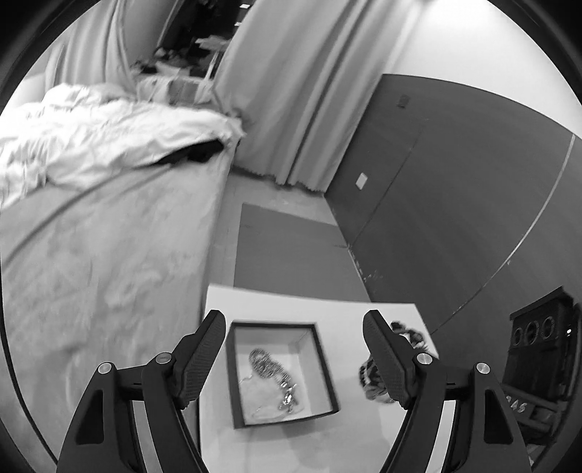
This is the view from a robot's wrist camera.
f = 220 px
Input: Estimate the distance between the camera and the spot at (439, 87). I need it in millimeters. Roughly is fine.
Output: 721 millimeters
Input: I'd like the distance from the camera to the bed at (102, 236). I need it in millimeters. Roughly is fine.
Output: 287 millimeters
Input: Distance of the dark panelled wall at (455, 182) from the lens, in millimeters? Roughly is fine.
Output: 702 millimeters
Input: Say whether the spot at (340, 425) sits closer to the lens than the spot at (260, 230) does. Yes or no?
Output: yes
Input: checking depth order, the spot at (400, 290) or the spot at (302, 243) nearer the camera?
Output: the spot at (400, 290)
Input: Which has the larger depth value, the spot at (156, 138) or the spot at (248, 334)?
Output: the spot at (156, 138)
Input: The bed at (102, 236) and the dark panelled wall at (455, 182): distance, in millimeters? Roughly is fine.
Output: 1107 millimeters
